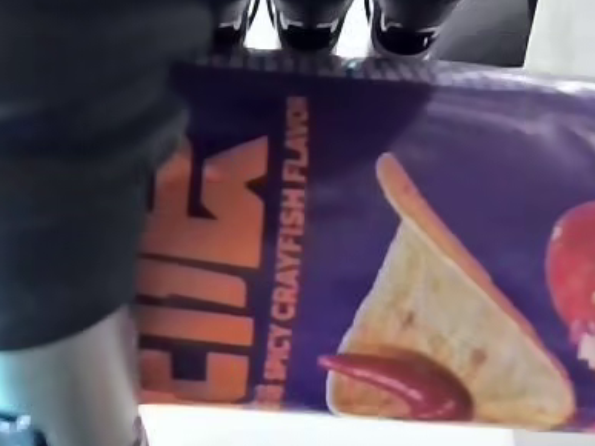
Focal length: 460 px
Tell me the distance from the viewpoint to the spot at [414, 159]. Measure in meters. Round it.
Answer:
~0.08 meters
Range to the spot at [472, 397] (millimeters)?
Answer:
~93 millimeters
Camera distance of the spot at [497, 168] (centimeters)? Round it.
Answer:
~8 centimeters
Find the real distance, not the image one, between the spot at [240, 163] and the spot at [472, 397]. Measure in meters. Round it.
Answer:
~0.06 meters
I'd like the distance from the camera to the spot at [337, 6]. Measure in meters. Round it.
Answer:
~0.08 meters
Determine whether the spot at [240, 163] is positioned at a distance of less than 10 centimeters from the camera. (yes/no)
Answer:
yes
